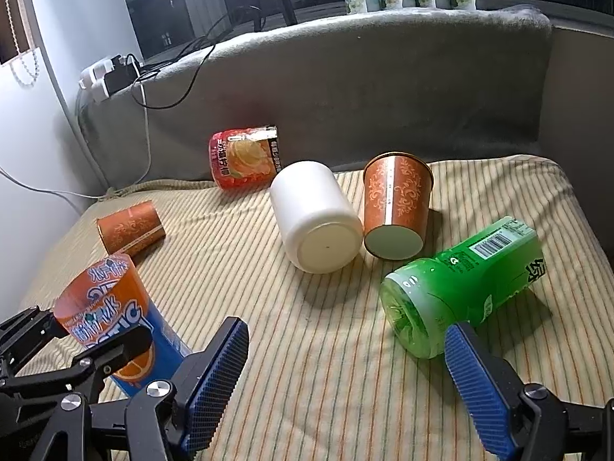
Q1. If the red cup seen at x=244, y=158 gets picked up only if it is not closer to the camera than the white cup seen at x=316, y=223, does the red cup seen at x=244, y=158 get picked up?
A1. Yes.

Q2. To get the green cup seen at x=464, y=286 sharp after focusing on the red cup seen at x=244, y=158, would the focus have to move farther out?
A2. No.

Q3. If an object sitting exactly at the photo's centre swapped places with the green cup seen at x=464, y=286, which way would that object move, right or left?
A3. Right.

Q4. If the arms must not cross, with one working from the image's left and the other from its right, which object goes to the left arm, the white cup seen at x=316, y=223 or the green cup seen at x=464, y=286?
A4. The white cup.

